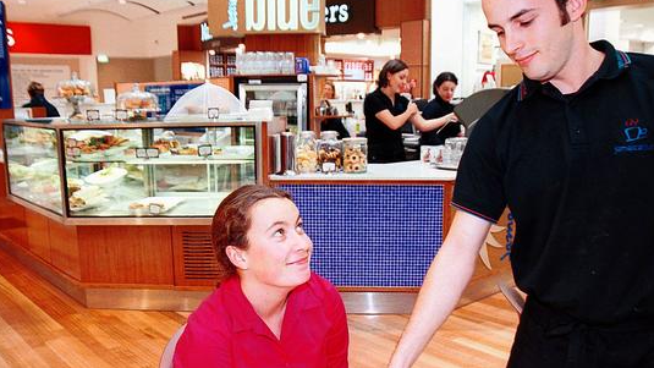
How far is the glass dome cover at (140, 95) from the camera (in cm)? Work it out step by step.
Endpoints: (116, 98), (157, 100)
Real size ≈ 30.8 cm
Apparent size = √((157 - 116)² + (100 - 98)²) = 41 px
Focal length ≈ 520 px
Depth = focal length · real size / apparent size = 520 · 30.8 / 41 = 390.6 cm
